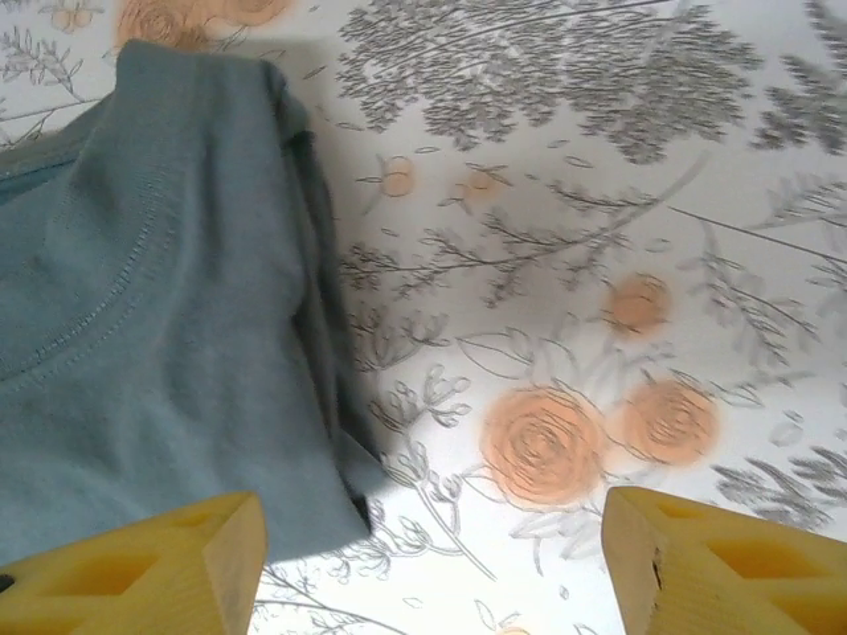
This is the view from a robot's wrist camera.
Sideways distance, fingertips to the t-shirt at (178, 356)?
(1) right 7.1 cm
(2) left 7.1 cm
2
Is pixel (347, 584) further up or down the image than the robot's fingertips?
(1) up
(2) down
2
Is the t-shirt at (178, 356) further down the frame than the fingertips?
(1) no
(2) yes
1
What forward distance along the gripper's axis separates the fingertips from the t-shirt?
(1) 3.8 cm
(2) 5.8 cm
2
